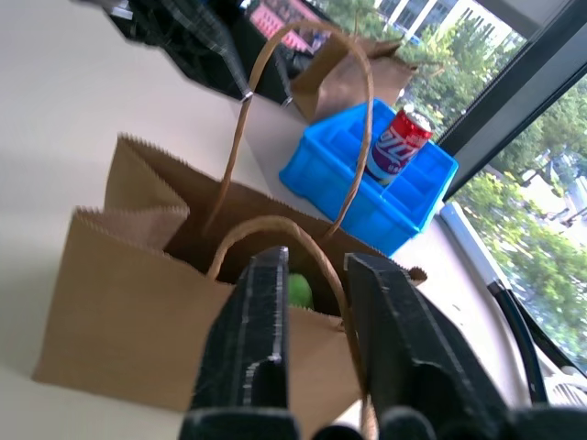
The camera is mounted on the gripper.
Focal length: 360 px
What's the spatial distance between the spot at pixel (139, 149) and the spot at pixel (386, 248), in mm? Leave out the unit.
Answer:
371
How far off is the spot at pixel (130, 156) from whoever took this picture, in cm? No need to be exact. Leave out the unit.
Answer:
17
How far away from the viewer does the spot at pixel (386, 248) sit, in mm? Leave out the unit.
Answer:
475
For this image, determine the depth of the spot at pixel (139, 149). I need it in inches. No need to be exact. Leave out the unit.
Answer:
7
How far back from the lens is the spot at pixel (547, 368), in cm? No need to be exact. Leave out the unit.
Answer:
49
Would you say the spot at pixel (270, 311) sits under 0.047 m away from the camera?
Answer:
nope
